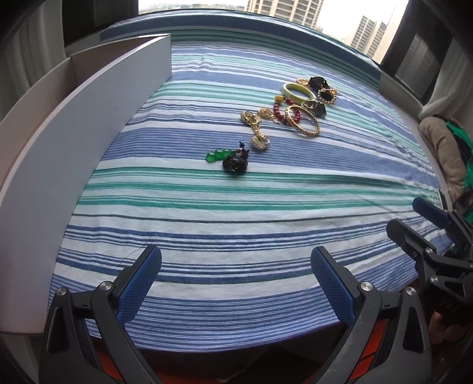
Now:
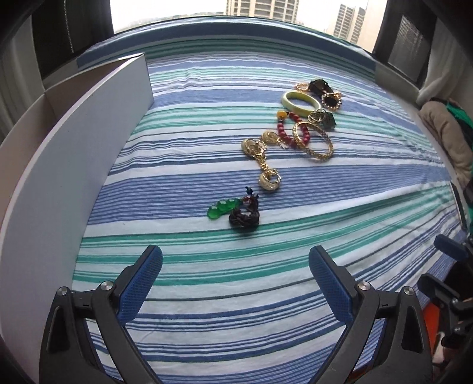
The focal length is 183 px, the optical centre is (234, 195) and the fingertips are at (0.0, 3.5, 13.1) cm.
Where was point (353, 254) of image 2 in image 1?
[327, 211]
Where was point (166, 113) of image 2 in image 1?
[181, 86]
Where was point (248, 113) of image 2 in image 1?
[251, 94]
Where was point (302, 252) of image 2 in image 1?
[280, 198]
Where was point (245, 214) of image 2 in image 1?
[236, 159]
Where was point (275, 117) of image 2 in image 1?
[273, 100]
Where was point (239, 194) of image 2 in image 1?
[233, 148]
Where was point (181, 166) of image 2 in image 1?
[189, 123]
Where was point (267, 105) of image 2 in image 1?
[268, 91]
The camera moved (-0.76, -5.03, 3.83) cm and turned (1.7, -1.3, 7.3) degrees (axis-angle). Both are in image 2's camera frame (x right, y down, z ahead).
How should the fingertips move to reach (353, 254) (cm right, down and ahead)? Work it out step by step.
Same point in image 1: (327, 211)
Lens distortion: too large to triangulate
Depth by eye ≈ 15.3 cm
Right of the camera ≈ 12.3 cm
Down from the camera ≈ 6.1 cm
From the fingertips = (right, down, depth) − fingertips = (12.3, 6.1, 15.3) − (0.0, 3.5, 13.1) = (12.3, 2.6, 2.2) cm
Would closing now pinch that exact spot? no
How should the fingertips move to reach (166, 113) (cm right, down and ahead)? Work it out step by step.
Same point in image 1: (181, 86)
Lens distortion: too large to triangulate
Depth by eye ≈ 25.1 cm
Right of the camera ≈ -10.6 cm
Down from the camera ≈ -12.8 cm
From the fingertips = (right, down, depth) − fingertips = (-10.6, -12.8, 25.1) − (0.0, 3.5, 13.1) = (-10.6, -16.3, 12.0) cm
Would closing now pinch that exact spot? no
